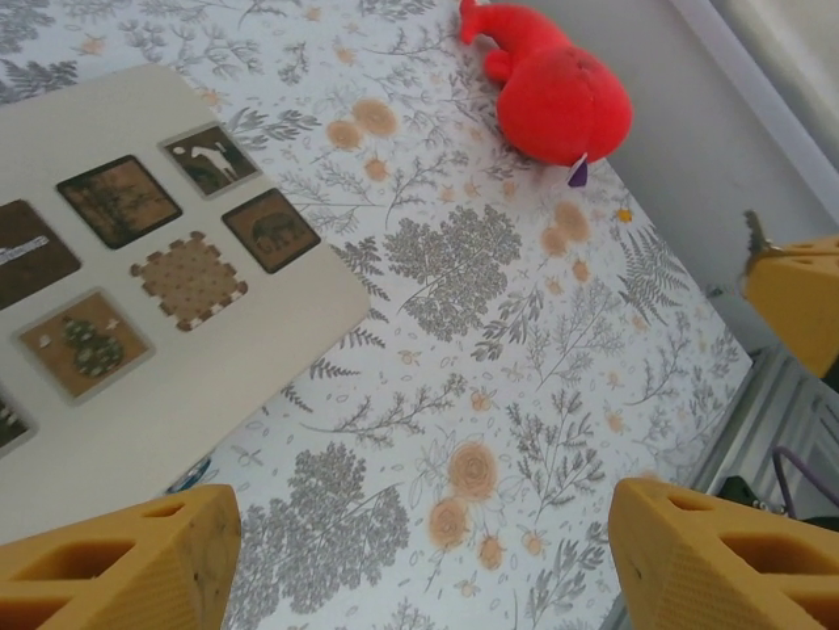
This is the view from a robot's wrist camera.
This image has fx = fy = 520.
The gripper-frame move from the fingertips to the red plush toy is 0.127 m to the right, 0.045 m up and 0.423 m forward.
